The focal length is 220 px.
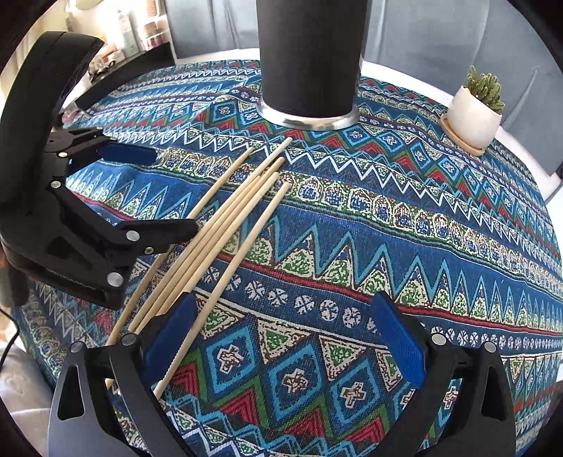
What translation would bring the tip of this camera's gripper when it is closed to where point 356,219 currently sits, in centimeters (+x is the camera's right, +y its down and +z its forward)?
(5.0, -4.6, 1.2)

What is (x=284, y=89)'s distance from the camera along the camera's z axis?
171 millimetres

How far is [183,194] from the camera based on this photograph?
156 mm

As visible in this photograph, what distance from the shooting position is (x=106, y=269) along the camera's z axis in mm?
72

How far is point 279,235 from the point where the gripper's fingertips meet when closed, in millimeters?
36

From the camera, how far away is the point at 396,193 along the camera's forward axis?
0.153m

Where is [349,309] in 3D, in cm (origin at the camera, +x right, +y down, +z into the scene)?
(3.9, 4.3, 11.3)

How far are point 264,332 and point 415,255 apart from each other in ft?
0.360

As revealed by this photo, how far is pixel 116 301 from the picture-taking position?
2.90 inches

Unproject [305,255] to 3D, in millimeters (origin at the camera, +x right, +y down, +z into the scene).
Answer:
(15, 13, 130)

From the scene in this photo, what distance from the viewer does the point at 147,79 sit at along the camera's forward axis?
35.3cm

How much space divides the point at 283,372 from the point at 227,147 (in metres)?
0.180

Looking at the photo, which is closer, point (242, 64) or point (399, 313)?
point (399, 313)

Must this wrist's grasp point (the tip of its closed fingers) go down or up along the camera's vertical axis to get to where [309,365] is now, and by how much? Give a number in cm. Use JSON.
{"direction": "down", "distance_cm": 3.2}

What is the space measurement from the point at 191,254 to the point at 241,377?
79mm

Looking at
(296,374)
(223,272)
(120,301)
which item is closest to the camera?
(120,301)

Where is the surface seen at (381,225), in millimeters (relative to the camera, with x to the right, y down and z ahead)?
(70, -6, 139)

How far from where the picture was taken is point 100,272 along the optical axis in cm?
6.9

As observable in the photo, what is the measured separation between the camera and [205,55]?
434 millimetres

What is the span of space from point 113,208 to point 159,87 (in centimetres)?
31.8

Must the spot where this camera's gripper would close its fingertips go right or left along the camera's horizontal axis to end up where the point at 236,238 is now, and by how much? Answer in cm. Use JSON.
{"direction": "left", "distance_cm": 2.9}

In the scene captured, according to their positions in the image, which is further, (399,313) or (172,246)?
(172,246)

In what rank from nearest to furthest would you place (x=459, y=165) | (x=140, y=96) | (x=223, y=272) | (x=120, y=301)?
(x=120, y=301), (x=223, y=272), (x=459, y=165), (x=140, y=96)

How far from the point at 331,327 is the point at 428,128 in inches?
10.49

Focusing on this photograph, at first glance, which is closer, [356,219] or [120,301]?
[120,301]

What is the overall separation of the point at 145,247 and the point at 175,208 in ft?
0.195

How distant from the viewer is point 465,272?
118mm
